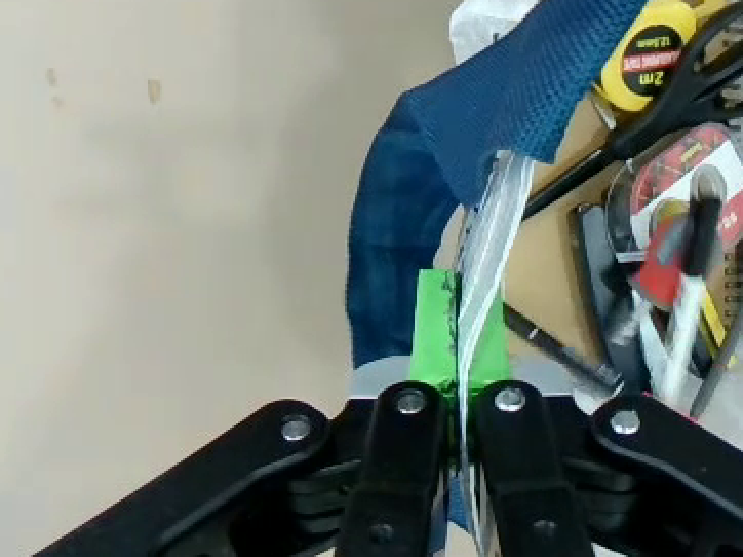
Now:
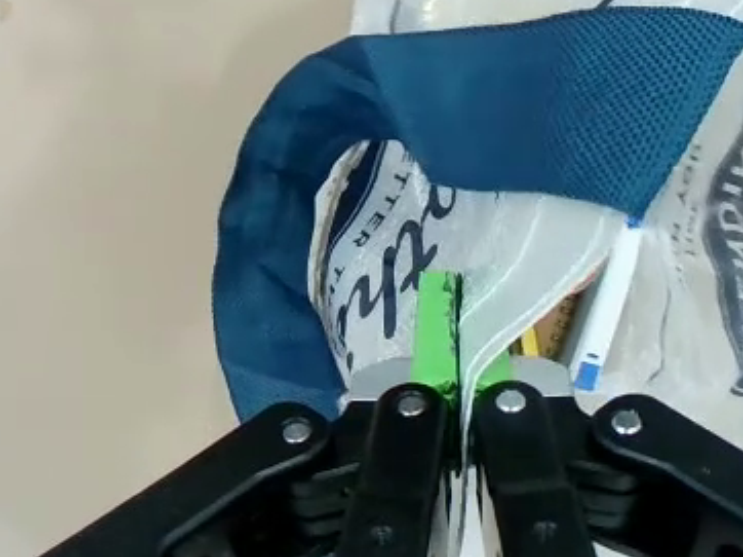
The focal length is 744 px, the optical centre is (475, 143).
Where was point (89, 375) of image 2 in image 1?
hidden
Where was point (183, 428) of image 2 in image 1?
hidden
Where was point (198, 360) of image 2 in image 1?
hidden
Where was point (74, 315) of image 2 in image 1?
[268, 379]
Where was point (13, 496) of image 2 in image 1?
out of view
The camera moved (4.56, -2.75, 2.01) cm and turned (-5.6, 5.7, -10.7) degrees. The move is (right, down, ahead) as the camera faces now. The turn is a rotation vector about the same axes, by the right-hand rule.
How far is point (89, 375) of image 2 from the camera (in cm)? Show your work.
Same point in image 1: hidden, so can't triangulate
Depth ≈ 34.4 cm
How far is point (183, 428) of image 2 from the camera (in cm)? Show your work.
Same point in image 1: hidden, so can't triangulate
Depth ≈ 36.3 cm
